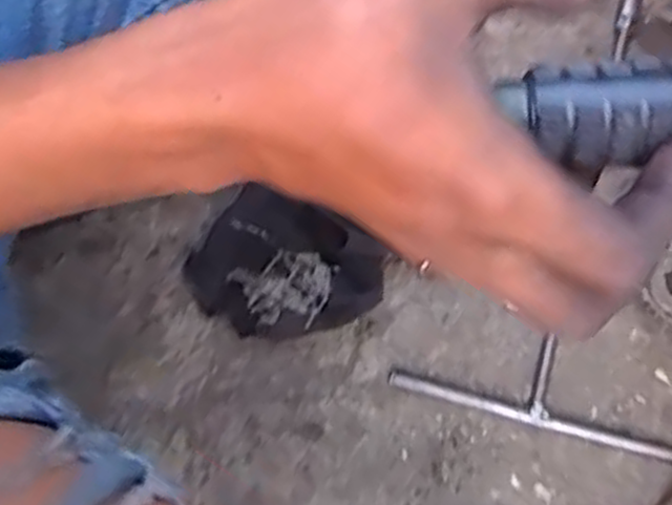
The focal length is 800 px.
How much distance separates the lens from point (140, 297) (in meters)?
0.584

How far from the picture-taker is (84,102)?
20.2 centimetres

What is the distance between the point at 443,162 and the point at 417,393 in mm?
375

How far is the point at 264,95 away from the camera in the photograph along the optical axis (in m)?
0.195

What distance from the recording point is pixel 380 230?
0.212 m

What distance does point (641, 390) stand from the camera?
53.4 cm

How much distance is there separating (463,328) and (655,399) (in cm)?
13.6

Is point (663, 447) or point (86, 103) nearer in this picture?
point (86, 103)

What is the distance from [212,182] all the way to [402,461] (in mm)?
359

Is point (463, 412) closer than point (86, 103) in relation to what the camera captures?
No

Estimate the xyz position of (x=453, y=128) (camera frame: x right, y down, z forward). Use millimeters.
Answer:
(28, -29, 184)

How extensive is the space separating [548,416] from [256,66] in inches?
15.75

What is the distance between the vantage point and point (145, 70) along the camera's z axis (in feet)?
0.655

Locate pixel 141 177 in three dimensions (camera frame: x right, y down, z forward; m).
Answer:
(-0.052, -0.021, 0.223)

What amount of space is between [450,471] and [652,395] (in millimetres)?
144

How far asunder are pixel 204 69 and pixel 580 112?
4.24 inches

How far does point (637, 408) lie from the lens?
0.530 m

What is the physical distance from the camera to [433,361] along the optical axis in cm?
55.4

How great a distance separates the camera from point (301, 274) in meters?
0.531

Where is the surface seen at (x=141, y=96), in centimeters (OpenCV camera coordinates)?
(-4.8, -3.9, 20.0)
